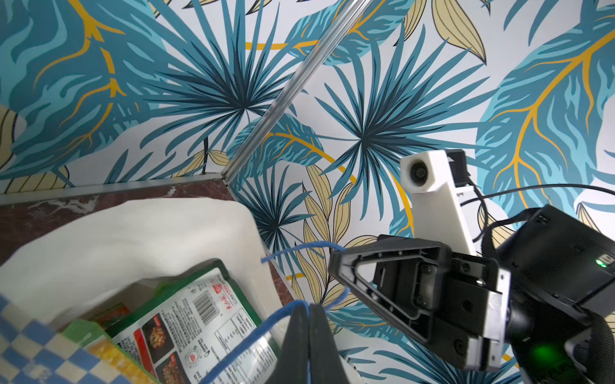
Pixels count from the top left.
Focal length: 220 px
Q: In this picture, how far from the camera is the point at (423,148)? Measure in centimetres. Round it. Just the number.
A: 53
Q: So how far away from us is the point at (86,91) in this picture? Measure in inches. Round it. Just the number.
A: 14
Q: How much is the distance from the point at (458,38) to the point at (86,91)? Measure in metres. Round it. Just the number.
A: 0.72
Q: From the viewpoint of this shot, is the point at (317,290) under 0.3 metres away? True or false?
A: false
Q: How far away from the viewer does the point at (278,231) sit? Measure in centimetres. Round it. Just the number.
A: 78
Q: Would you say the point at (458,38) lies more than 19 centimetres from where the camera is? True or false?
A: true
